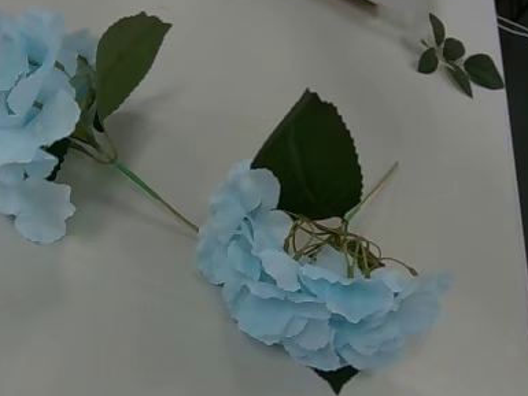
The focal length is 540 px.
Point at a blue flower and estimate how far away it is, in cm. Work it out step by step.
Location: (243, 243)
Endpoints: (207, 223), (406, 339)
Span in the image = sqrt((406 - 207)^2 + (339 - 223)^2) = 230 px
Actual span: about 16.2 cm
Distance = focal length * actual span / span in the image = 540 * 16.2 / 230 = 38.0 cm
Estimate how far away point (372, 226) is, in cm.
48.9
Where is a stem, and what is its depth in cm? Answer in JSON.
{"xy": [137, 181], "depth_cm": 41.2}
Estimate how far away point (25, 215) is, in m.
0.35
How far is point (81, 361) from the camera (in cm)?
33.3
